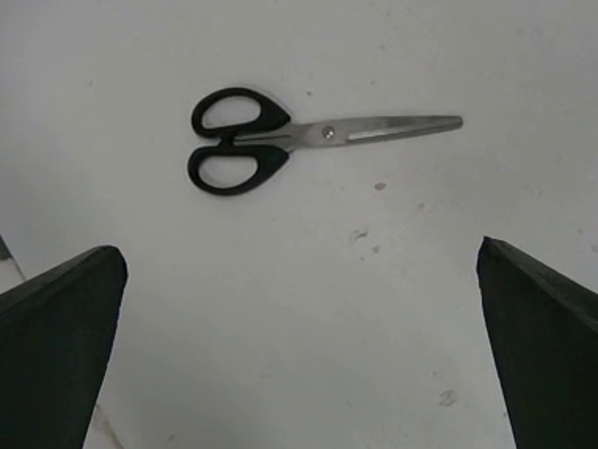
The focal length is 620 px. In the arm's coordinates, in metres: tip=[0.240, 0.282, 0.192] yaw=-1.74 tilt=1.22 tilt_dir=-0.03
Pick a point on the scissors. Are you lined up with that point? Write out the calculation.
Scissors: at (264, 140)
Going straight down, the gripper lands at: (440, 317)
Error right in the image ≈ -0.091 m
Error up in the image ≈ 0.102 m
Image right, in the arm's axes = (cos(yaw), sin(yaw)) = (cos(-1.74), sin(-1.74)) = (-0.168, -0.986)
Image up, in the arm's axes = (-sin(yaw), cos(yaw)) = (0.986, -0.168)
Move = error right * image right + error up * image up = -0.091 * (-0.168, -0.986) + 0.102 * (0.986, -0.168) = (0.116, 0.073) m
Goal = tip + move = (0.240, 0.282) + (0.116, 0.073) = (0.356, 0.355) m
Length of the move = sqrt(0.116^2 + 0.073^2) = 0.137 m
Lined up (within 0.02 m)? 0.137 >= 0.02, so no
